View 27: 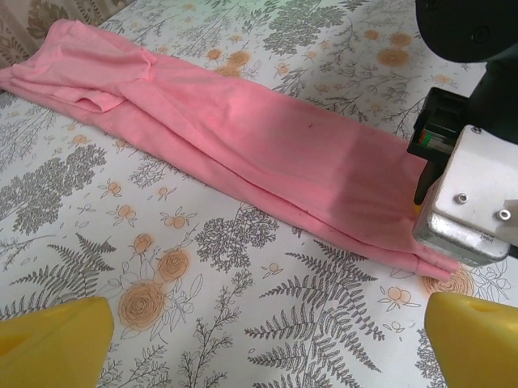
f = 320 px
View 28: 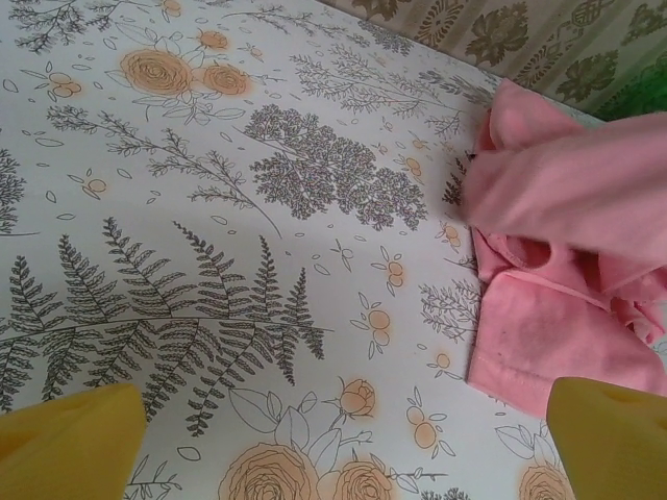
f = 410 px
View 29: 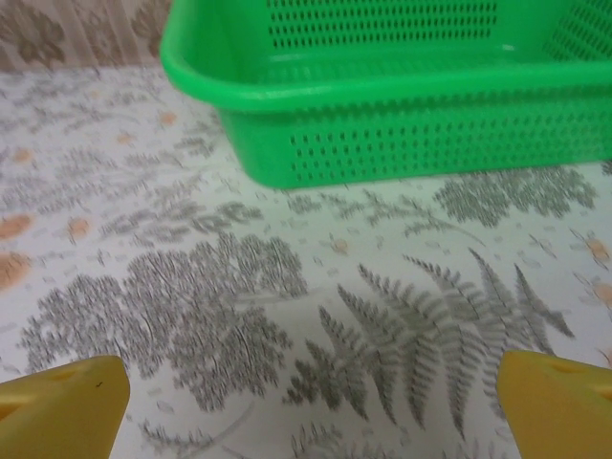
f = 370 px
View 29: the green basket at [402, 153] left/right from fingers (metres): 0.06 right
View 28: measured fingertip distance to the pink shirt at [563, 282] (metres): 0.23
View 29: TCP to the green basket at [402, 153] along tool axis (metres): 0.17
